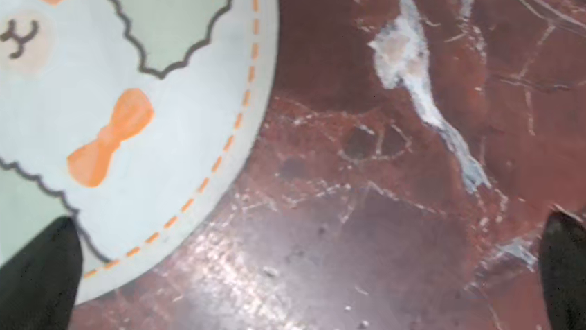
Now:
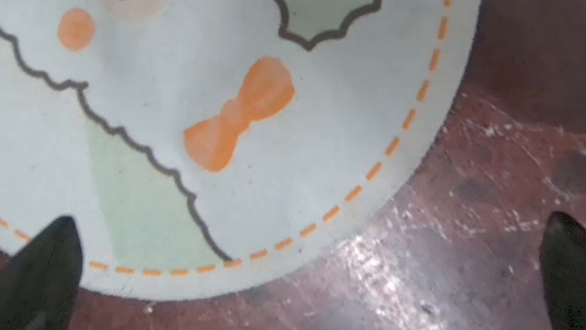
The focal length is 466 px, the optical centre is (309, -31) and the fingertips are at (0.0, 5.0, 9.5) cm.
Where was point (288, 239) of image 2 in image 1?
[156, 233]
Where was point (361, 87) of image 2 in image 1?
[202, 101]
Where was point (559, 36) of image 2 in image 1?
[333, 47]
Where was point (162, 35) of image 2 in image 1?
[48, 82]
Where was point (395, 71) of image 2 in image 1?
[225, 86]
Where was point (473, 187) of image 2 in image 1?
[291, 166]
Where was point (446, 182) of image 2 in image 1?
[272, 166]
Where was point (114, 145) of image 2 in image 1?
[9, 179]
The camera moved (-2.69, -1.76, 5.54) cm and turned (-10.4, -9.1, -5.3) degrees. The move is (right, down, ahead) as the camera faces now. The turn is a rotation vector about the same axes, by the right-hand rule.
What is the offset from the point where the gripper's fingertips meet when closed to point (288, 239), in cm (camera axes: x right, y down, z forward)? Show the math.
Match in image 1: (156, 233)
Lens distortion: small
Corrected for the turn = (156, 233) rotated by (10.4, 9.1, 5.3) degrees = (226, 113)
Shift in y = 113 − 239 = -126 px
Pixels from centre = 113 − (-31) = 144 px
Depth = (focal length × move down − pixels from centre × move ahead) / shift = (466 × (-1.76) − 144 × 5.54) / (-126) = (-820.16 − 797.76) / (-126) = -1617.92 / (-126) = 12.8 cm
Right of the camera ≈ -0.6 cm
Down from the camera ≈ 6.9 cm
Offset = (right, down, depth) − fingertips = (-0.6, 6.9, 12.8) − (0.0, 5.0, 9.5) = (-0.6, 1.9, 3.3) cm
Between the fingers? no
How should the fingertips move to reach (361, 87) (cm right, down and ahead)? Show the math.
Match in image 1: (202, 101)
Lens distortion: small
Corrected for the turn = (202, 101) rotated by (10.4, 9.1, 5.3) degrees = (273, 5)
Shift in x = 273 − 361 = -88 px
Pixels from centre = 273 − 309 = -36 px
Depth = (focal length × move right − pixels from centre × move ahead) / shift = (466 × (-2.69) − (-36) × 5.54) / (-88) = (-1253.54 − (-199.44)) / (-88) = -1054.1 / (-88) = 12.0 cm
Right of the camera ≈ 1.3 cm
Down from the camera ≈ 2.8 cm
Offset = (right, down, depth) − fingertips = (1.3, 2.8, 12.0) − (0.0, 5.0, 9.5) = (1.3, -2.2, 2.5) cm
Between the fingers? no
